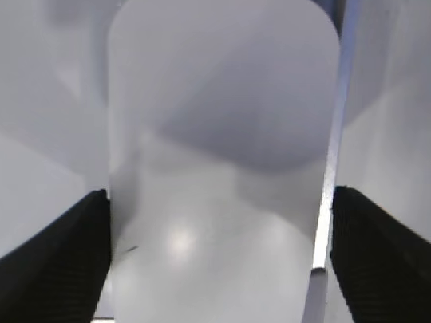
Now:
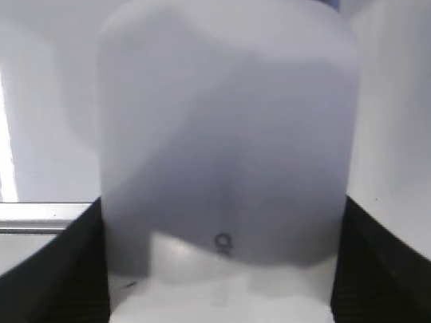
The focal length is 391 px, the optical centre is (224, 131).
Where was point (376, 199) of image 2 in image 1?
hidden
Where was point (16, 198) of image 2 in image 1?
out of view
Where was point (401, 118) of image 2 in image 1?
[403, 212]
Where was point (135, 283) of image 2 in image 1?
moved
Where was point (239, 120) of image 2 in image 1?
out of view
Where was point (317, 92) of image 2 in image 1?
out of view
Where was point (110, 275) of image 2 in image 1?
on the gripper
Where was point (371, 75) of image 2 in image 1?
[371, 158]
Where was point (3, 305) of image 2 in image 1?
on the gripper
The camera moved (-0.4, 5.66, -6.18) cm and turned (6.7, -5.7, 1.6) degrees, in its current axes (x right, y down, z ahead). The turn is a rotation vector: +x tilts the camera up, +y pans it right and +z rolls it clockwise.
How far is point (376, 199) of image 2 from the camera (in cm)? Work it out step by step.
In image 1: hidden, so can't triangulate
Estimated depth ~ 22.5 cm
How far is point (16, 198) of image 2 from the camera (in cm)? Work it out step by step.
In image 1: out of view, so can't triangulate
Estimated depth ~ 23.2 cm
